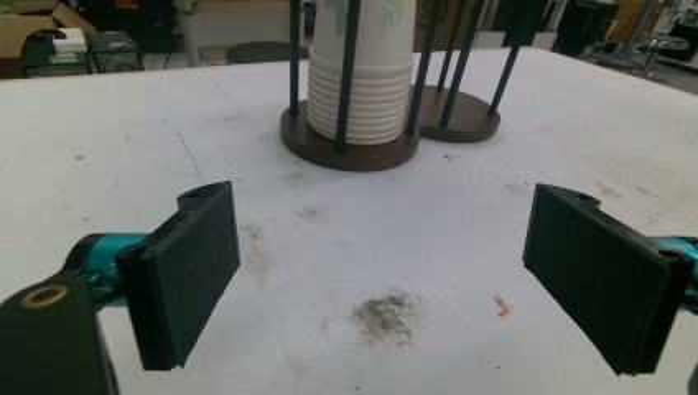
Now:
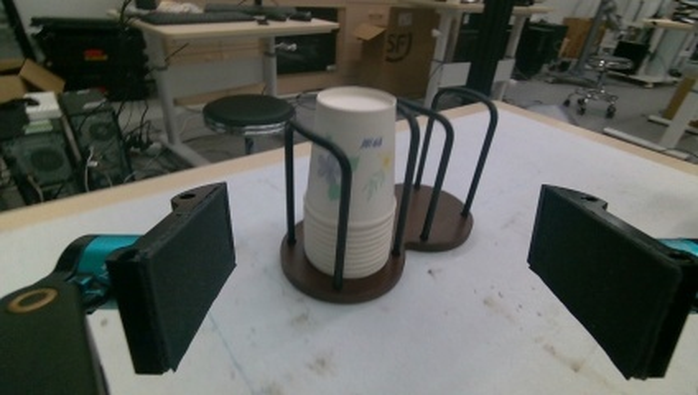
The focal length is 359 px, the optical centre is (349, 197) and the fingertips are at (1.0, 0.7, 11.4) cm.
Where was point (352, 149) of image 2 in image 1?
out of view
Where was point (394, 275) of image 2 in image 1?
[406, 150]
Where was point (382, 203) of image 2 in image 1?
[399, 45]
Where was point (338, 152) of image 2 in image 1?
out of view
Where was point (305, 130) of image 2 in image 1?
out of view
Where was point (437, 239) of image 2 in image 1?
[457, 128]
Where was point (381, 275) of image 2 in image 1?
[391, 146]
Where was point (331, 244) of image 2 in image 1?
[334, 96]
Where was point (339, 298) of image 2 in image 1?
[340, 163]
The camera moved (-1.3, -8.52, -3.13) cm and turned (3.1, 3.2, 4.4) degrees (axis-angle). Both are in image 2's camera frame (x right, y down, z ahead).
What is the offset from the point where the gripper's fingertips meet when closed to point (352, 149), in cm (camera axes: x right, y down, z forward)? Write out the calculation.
Same point in image 1: out of view, so can't triangulate
Depth: about 22.8 cm
Right of the camera = (x - centre x) * depth / focal length = (352 - 349) * 22.8 / 359 = 0.2 cm
Down from the camera = (y - centre y) * depth / focal length = (149 - 197) * 22.8 / 359 = -3.0 cm
Offset = (right, down, depth) - fingertips = (0.2, -3.0, 22.8) - (1.0, 0.7, 11.4) = (-0.8, -3.7, 11.4) cm
Would closing now pinch that exact spot? no
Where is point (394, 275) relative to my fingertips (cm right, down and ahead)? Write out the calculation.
Same point in image 1: (406, 150)
Lens distortion: small
Without the rotation = (406, 150) rotated by (-3.1, -3.2, -4.4) degrees = (382, 166)
Disparity in y = 166 - 275 = -109 px
Pixels from centre = 166 - 197 = -31 px
Depth = (focal length * move down - pixels from centre * move ahead) / disparity = (359 * (-8.52) - (-31) * (-3.13)) / (-109) = (-3058.68 - 97.03) / (-109) = -3155.71 / (-109) = 29.0 cm
Right of the camera = (x - centre x) * depth / focal length = (394 - 349) * 29.0 / 359 = 3.6 cm
Down from the camera = (y - centre y) * depth / focal length = (275 - 197) * 29.0 / 359 = 6.3 cm
Offset = (right, down, depth) - fingertips = (3.6, 6.3, 29.0) - (1.0, 0.7, 11.4) = (2.6, 5.6, 17.6) cm
Would closing now pinch that exact spot? no
